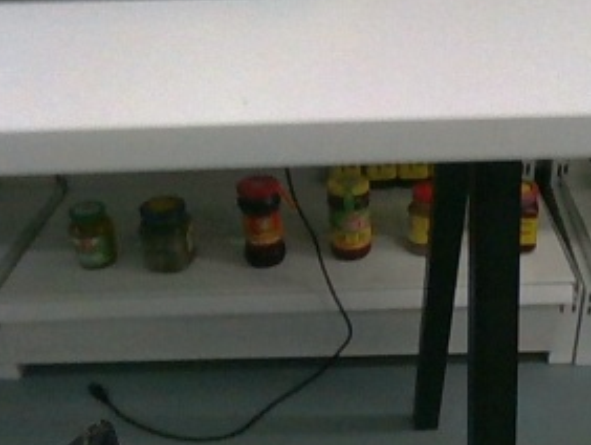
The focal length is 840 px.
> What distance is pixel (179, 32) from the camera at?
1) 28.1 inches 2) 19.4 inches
2
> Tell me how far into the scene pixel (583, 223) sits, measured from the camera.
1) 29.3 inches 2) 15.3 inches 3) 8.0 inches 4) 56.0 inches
4
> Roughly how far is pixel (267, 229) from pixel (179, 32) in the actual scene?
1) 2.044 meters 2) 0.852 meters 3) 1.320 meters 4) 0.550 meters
2
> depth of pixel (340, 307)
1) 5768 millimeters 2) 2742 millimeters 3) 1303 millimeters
3
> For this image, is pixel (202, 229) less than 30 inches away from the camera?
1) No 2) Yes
1
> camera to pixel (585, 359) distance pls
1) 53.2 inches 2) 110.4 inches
1
